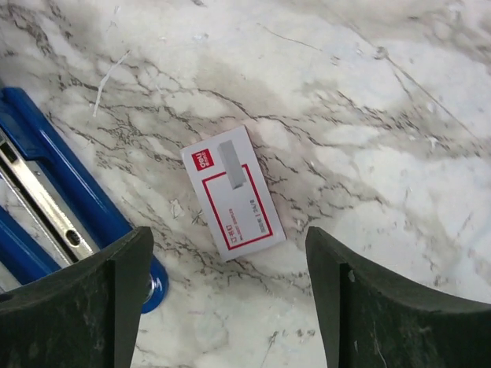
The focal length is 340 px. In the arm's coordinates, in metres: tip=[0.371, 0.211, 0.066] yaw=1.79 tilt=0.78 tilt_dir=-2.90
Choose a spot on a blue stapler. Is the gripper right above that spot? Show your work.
Blue stapler: pixel (10, 131)
Where the gripper would land: (236, 215)
Offset right in the picture: about -0.114 m
Offset up in the picture: about 0.048 m
Picture right, in the arm's axes = (cos(yaw), sin(yaw)) = (cos(1.79), sin(1.79)) = (-0.217, 0.976)
Picture up, in the arm's axes = (-sin(yaw), cos(yaw)) = (-0.976, -0.217)
Move = offset right * picture right + offset up * picture up = -0.114 * (-0.217, 0.976) + 0.048 * (-0.976, -0.217) = (-0.022, -0.122) m
Target = tip + move = (0.371, 0.211) + (-0.022, -0.122) = (0.349, 0.089) m
Length of the move = sqrt((-0.022)^2 + (-0.122)^2) = 0.124 m
Lined up (within 0.02 m)? 0.124 >= 0.02, so no
